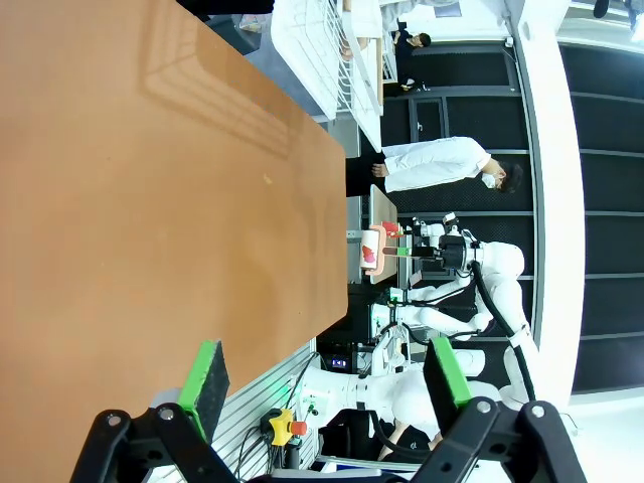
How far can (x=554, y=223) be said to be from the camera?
11.522ft

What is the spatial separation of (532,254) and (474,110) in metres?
1.884

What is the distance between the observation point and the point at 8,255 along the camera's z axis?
0.223 metres

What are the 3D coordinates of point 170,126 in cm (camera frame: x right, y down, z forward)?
(-19.6, -15.6, 42.8)

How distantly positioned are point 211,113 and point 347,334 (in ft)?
5.649

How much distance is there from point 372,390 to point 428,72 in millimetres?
4341

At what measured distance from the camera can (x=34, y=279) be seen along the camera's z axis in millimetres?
249

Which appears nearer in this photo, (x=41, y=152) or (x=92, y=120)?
(x=41, y=152)

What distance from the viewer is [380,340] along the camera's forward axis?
7.239 feet

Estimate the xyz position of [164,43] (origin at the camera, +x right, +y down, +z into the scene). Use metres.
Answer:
(-0.207, -0.268, 0.398)

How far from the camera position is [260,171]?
67.0 centimetres

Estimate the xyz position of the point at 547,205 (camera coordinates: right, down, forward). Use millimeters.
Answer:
(2537, -462, 3538)

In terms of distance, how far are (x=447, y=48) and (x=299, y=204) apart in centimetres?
442.3

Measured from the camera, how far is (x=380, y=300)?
2153 mm

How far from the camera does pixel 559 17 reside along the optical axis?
9.735 ft

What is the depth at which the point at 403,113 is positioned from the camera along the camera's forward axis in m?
4.319

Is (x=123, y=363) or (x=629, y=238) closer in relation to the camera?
(x=123, y=363)

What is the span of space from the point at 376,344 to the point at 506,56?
13.295ft

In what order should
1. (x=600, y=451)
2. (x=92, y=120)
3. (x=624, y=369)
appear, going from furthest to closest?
1. (x=624, y=369)
2. (x=600, y=451)
3. (x=92, y=120)

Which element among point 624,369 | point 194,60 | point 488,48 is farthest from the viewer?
point 488,48

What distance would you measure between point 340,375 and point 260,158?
70.3cm

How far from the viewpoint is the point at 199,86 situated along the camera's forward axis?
48.2 cm

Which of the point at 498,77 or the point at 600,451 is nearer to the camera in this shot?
the point at 600,451
